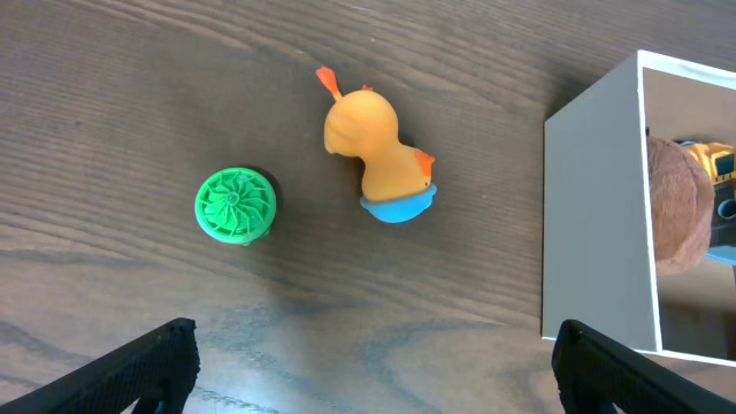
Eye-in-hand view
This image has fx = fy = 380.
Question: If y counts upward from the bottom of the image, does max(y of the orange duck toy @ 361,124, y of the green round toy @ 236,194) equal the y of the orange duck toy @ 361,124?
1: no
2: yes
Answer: 2

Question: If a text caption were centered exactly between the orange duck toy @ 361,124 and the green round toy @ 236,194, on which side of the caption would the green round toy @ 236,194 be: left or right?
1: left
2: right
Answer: 1

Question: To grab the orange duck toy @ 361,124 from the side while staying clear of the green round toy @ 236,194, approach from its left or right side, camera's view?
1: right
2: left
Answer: 1

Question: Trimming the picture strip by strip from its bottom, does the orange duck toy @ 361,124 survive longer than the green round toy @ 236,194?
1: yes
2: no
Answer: 1

